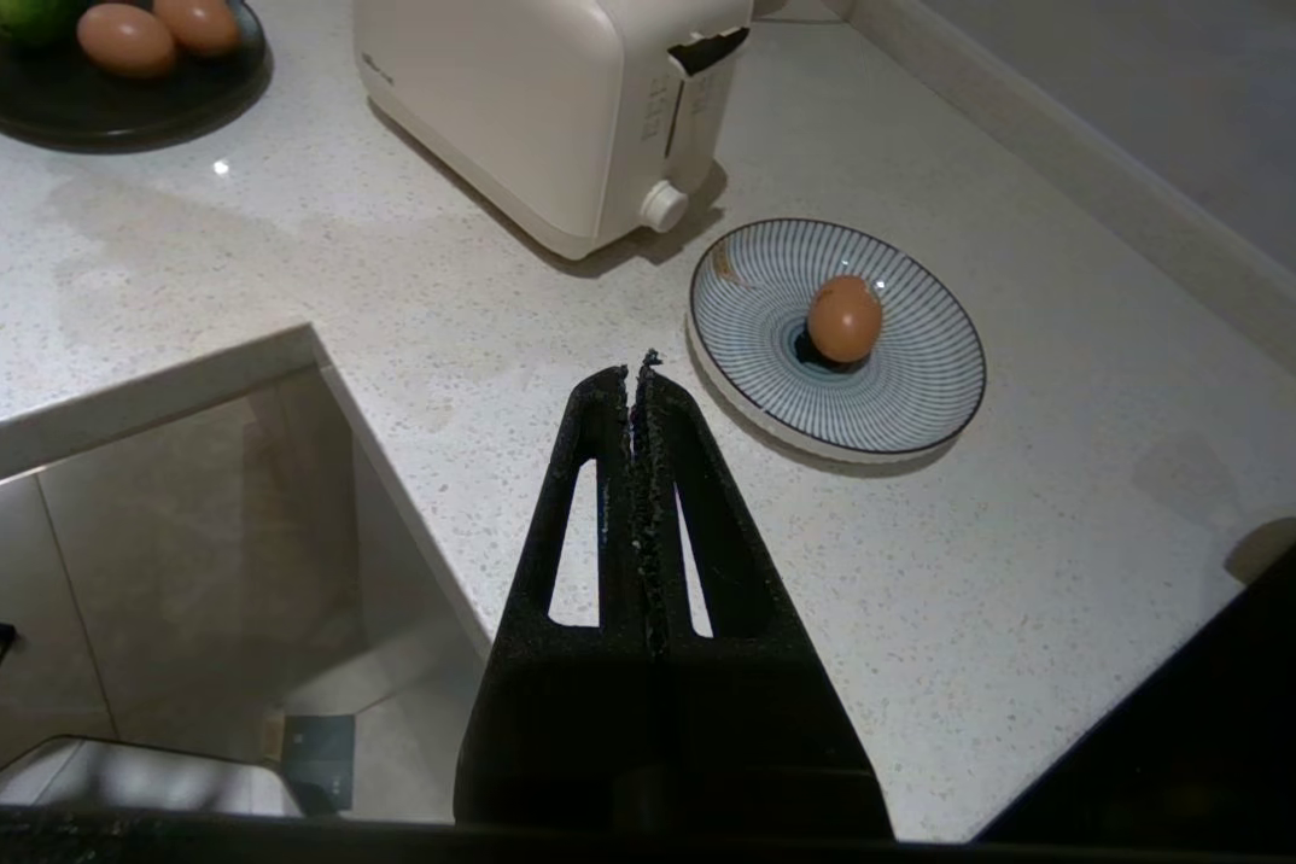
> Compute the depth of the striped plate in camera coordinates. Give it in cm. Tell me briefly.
Relative to the camera, the striped plate sits at a depth of 46.4 cm.
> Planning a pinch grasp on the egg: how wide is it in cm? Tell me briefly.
To fit around the egg, the fingers should spread 4.2 cm.
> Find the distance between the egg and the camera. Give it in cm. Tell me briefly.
The camera is separated from the egg by 44.6 cm.
